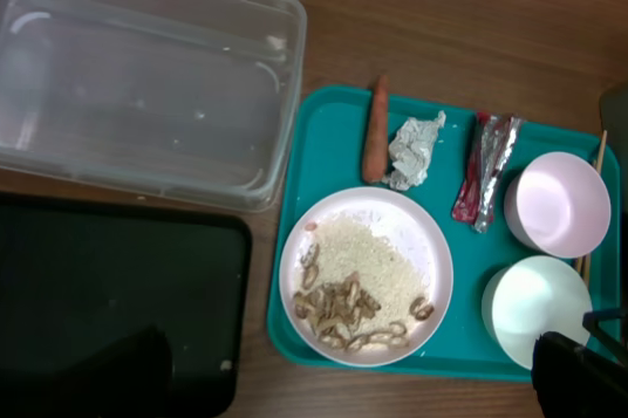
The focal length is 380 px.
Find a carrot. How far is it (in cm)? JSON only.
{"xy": [377, 142], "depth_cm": 41.1}
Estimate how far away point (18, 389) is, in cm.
34.6
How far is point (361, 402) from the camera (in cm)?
40.5
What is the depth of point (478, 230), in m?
0.436
